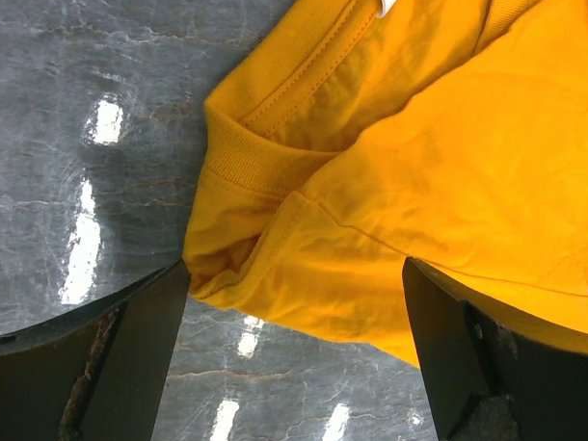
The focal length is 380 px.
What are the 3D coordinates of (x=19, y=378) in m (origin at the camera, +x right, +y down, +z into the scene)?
(-0.044, 0.026, 0.061)

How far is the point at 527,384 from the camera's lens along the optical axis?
69 millimetres

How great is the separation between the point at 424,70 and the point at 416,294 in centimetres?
9.1

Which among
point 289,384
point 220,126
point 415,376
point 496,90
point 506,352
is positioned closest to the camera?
point 506,352

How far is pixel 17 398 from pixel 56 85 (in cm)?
10.6

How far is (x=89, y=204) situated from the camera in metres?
0.14

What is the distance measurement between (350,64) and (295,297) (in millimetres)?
95

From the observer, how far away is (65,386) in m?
0.07

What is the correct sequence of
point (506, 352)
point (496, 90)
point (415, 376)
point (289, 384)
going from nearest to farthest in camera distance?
point (506, 352) < point (496, 90) < point (289, 384) < point (415, 376)

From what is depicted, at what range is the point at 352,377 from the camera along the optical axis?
19.9 centimetres

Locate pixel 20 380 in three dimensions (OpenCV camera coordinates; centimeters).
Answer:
(-4.4, 2.6, 6.1)

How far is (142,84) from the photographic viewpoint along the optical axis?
13.4cm

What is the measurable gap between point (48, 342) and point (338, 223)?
10.5cm

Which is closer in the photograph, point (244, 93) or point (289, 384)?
point (244, 93)

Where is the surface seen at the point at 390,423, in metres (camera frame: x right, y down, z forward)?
(0.056, 0.118, 0.217)

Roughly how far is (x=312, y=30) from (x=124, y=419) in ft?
0.46

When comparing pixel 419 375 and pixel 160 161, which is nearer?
pixel 160 161

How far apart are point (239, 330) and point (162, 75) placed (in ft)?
0.36

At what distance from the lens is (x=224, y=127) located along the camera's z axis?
133 millimetres

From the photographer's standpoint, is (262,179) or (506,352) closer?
(506,352)

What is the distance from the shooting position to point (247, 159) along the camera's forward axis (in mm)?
137

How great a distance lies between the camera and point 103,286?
0.15m

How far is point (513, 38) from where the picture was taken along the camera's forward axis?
16.0 centimetres
